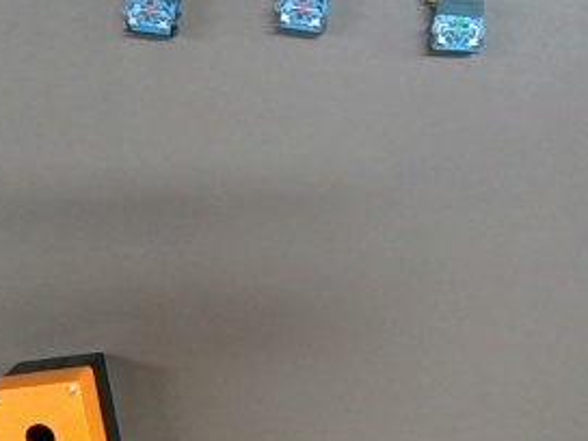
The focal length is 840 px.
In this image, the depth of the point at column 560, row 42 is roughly 0.59 metres.
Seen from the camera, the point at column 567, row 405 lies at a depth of 0.64 metres.
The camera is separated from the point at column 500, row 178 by 0.61 metres.
